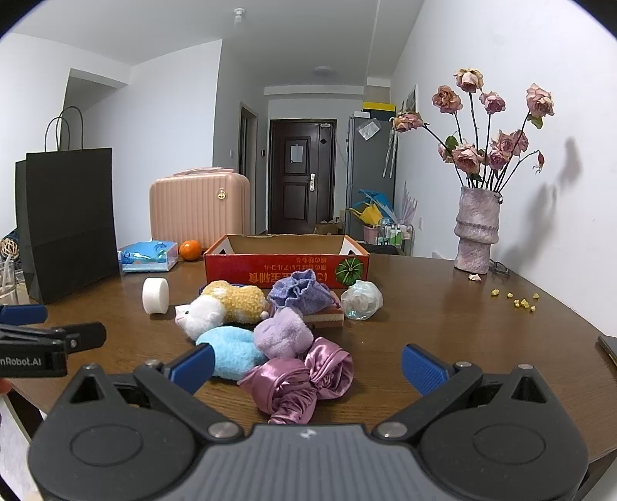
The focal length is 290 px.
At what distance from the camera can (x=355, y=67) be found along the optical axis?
10.348 ft

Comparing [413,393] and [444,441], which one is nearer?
[444,441]

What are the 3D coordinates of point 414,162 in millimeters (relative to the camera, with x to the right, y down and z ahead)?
(907, -996, 2223)

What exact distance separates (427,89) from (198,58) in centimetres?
253.1

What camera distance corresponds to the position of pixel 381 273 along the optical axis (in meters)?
0.69

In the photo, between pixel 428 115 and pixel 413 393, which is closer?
pixel 413 393

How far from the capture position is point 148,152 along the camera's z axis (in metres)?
2.78

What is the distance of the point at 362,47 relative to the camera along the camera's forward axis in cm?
250.0

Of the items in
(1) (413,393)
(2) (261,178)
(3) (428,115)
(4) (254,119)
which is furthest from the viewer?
(2) (261,178)

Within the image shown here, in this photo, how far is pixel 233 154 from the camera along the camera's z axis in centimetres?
337.4

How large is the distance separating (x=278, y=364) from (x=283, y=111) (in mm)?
5239

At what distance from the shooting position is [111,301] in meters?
0.47

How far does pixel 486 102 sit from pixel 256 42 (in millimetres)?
3248

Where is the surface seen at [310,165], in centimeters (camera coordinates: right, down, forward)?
(1.0, -199.3, 480.1)

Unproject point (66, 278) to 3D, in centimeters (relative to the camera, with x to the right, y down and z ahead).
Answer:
(-55.0, 0.0, 47.7)

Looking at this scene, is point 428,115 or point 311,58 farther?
point 311,58

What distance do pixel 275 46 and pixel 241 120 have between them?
1.24 meters

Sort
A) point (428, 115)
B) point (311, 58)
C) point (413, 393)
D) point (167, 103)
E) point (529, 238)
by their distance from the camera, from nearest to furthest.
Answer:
1. point (413, 393)
2. point (529, 238)
3. point (428, 115)
4. point (167, 103)
5. point (311, 58)

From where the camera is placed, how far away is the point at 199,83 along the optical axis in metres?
2.48

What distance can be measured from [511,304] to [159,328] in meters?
0.68

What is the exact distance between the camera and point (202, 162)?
2789mm

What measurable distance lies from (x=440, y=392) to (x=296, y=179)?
203.37 inches

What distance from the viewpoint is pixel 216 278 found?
55.0cm
